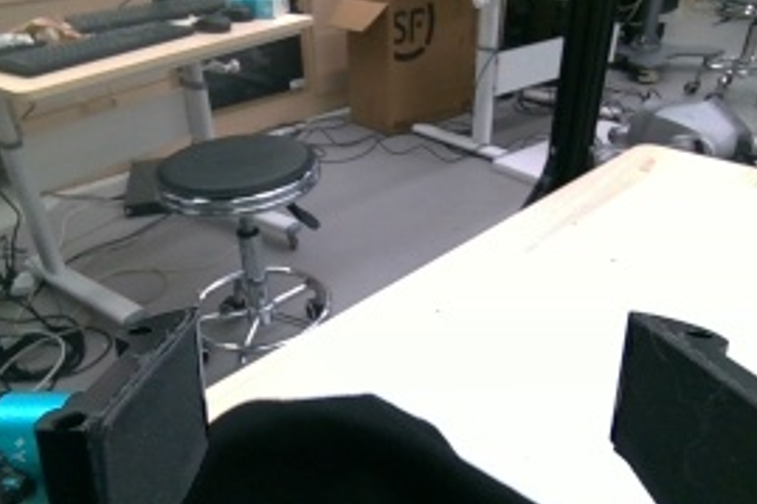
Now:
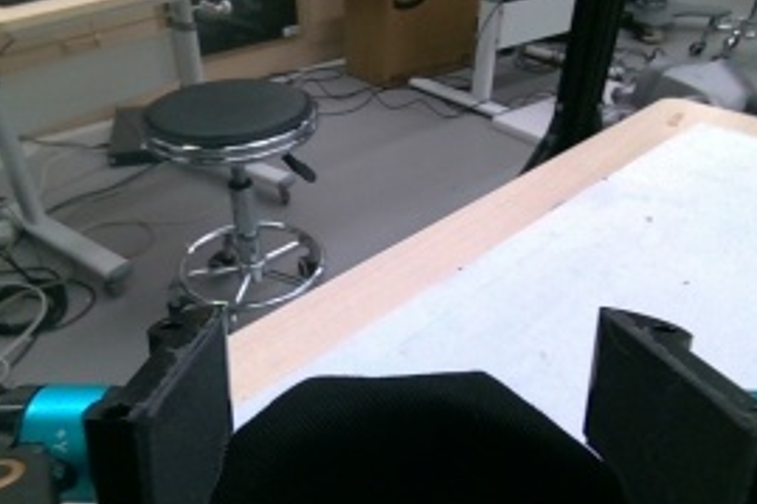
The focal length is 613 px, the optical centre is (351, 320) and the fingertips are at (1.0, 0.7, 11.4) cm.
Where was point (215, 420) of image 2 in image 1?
[186, 430]
